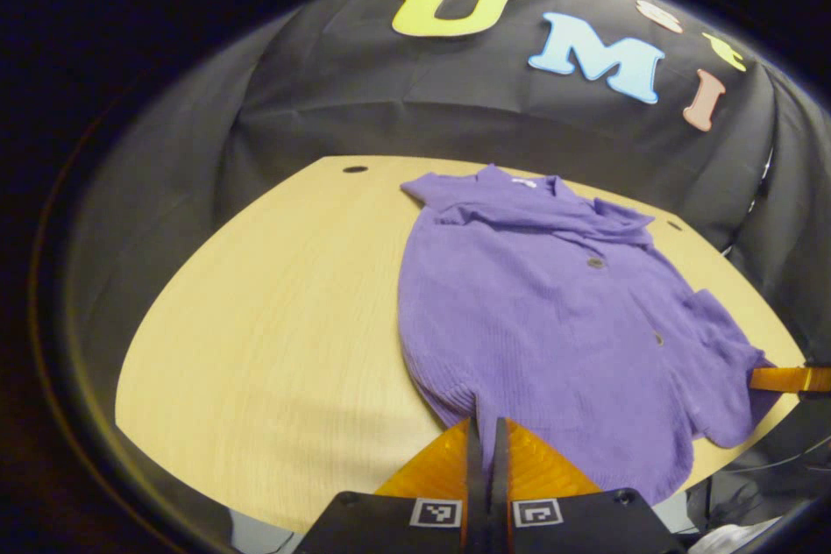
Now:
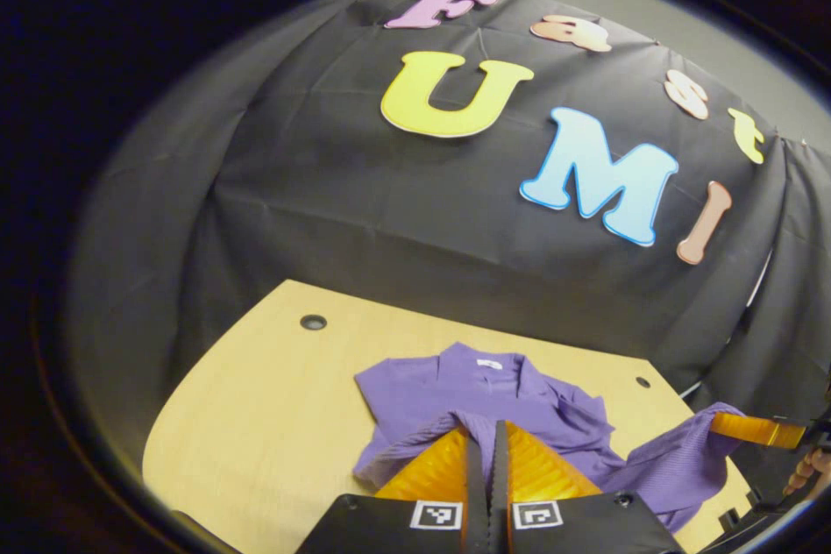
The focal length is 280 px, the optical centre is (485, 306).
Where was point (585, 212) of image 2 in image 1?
[590, 76]
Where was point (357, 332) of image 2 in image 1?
[397, 170]
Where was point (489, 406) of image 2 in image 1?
[529, 198]
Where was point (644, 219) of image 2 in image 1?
[645, 84]
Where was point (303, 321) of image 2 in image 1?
[345, 170]
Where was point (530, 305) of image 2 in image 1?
[555, 151]
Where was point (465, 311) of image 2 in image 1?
[495, 159]
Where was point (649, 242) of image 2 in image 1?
[653, 100]
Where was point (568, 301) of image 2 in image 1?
[590, 148]
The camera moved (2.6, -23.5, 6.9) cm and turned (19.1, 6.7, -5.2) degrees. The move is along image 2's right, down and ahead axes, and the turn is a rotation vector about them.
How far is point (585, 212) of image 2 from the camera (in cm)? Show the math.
Match in image 1: (590, 76)
Lens distortion: too large to triangulate
Depth ≈ 62.1 cm
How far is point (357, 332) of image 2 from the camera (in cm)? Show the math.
Match in image 1: (397, 170)
Lens distortion: too large to triangulate
Depth ≈ 54.9 cm
